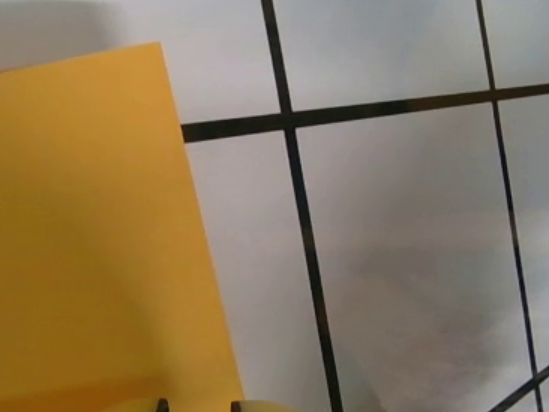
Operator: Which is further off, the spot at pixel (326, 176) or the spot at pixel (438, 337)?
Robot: spot at pixel (438, 337)
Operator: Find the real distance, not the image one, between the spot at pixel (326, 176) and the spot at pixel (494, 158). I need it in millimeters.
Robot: 84
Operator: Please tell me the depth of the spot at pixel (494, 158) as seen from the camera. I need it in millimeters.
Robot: 209
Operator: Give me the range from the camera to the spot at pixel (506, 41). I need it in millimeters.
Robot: 221
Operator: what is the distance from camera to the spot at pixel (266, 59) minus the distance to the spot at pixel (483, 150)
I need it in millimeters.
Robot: -66
